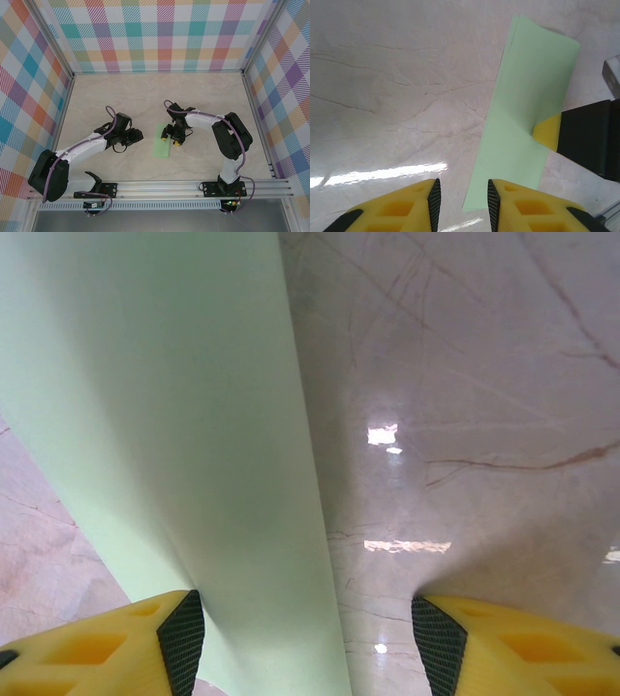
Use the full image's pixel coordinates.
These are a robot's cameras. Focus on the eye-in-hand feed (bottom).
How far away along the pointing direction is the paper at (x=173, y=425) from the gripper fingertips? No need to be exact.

7 mm.

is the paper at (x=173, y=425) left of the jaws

Yes.

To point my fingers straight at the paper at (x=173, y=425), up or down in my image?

Up.

